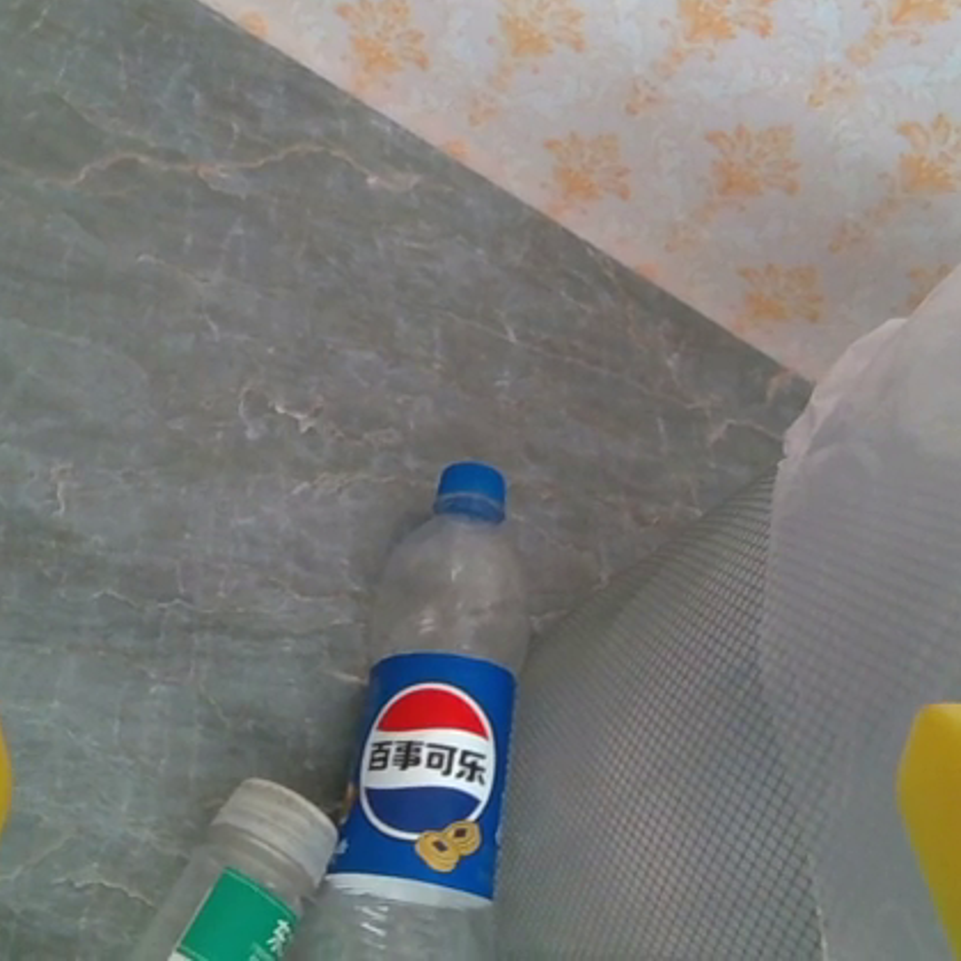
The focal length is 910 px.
Depth-wise, along the approach, the Pepsi bottle at (413, 870) lies in front of the fingers by 0.13m.
For the arm to point straight at the Pepsi bottle at (413, 870), its up/down shift in the gripper's own frame is 0.19m down.
Counting only the direction the gripper points, the white cap at (264, 810) is ahead of the jaw tips by 0.14m.
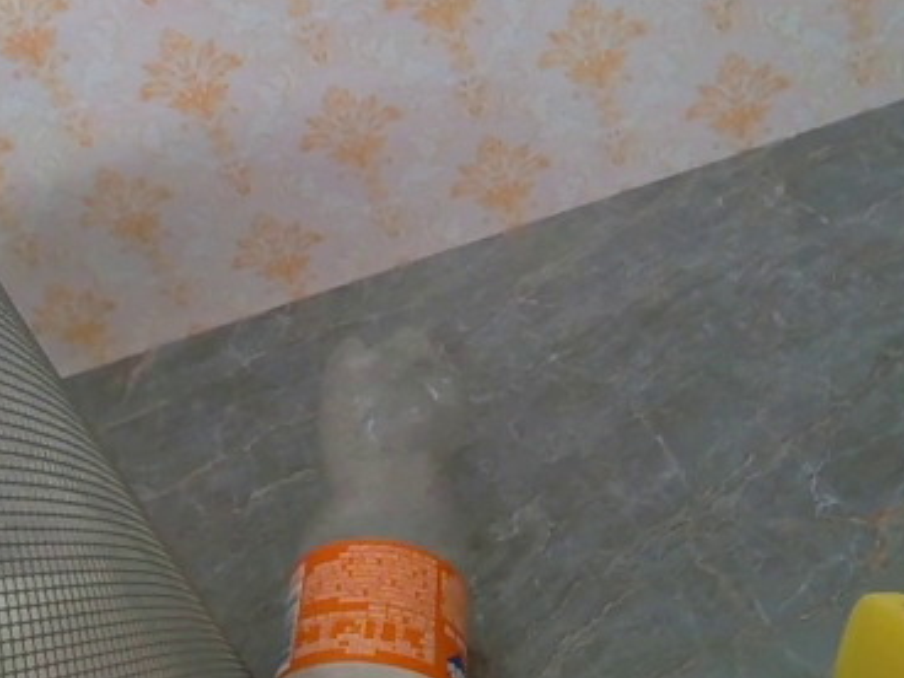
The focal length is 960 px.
Depth-wise, along the approach, the orange-label bottle at (379, 603) lies in front of the fingers by 0.19m.
